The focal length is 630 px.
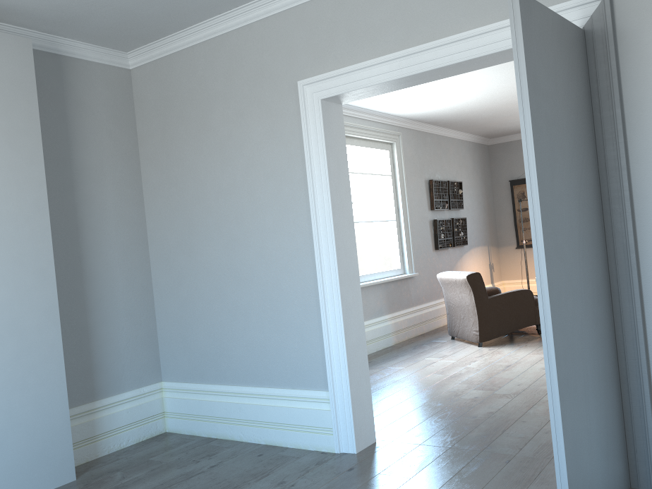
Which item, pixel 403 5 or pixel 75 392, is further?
pixel 75 392

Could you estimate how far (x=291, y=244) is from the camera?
383cm

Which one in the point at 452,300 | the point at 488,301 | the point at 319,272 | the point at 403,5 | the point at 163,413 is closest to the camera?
the point at 403,5

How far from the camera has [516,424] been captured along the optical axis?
3852 mm

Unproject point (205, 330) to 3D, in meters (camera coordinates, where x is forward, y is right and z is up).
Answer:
(4.31, -0.83, -0.59)

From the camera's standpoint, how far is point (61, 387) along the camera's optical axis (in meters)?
3.66

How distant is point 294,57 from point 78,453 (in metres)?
2.81

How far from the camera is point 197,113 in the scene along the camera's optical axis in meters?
4.24

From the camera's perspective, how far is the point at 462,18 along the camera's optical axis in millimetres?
3127

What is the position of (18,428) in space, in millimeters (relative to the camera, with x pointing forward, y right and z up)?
(3446, -1679, -1007)

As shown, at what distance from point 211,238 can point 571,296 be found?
2520 millimetres

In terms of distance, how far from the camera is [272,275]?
3.94 metres

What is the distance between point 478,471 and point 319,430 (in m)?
1.00

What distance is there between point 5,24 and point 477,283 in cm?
478

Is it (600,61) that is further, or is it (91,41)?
(91,41)

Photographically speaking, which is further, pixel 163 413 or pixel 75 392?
pixel 163 413

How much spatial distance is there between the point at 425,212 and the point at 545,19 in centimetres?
595

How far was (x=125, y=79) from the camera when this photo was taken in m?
4.57

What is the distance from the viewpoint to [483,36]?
305 centimetres

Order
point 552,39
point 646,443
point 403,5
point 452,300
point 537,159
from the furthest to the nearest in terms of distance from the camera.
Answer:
point 452,300, point 403,5, point 646,443, point 552,39, point 537,159

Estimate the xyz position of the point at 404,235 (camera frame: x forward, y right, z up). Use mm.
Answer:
(7800, 983, 115)

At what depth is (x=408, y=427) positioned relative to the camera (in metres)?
4.02

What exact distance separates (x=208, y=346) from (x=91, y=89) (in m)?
1.94
